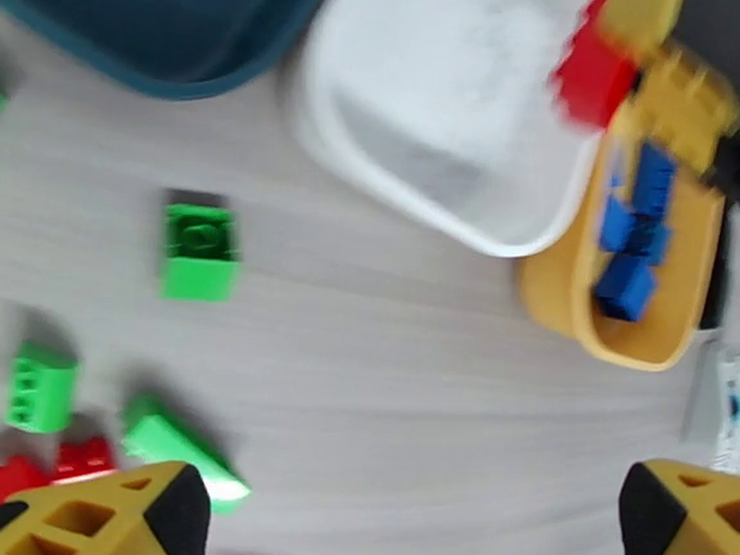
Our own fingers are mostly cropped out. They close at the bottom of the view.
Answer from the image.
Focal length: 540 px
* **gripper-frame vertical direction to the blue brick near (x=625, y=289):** down
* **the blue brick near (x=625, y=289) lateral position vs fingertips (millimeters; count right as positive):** 166
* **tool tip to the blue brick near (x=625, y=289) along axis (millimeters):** 253
